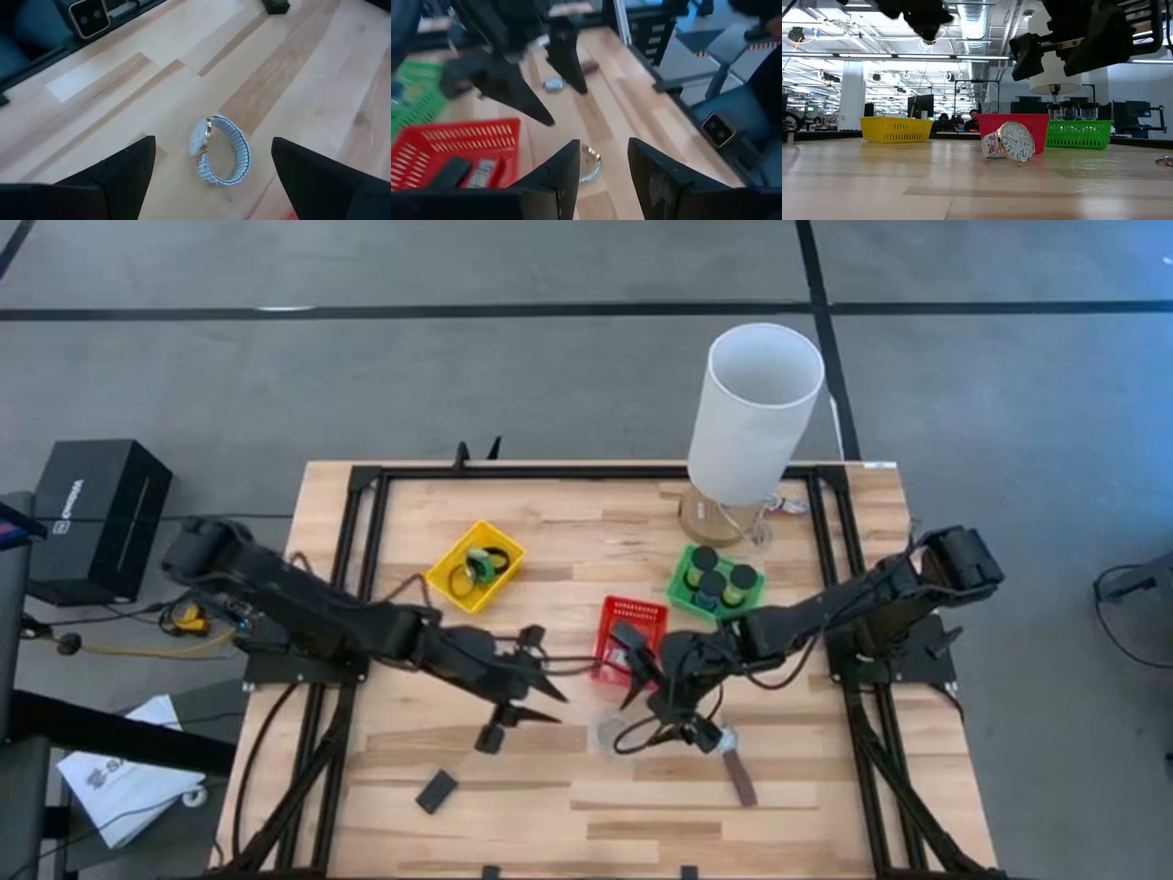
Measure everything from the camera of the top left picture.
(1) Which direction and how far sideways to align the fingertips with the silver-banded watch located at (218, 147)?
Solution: Right by 12 mm.
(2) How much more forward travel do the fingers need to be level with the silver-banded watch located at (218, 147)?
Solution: 86 mm.
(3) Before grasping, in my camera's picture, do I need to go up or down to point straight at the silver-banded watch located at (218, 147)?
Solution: Down.
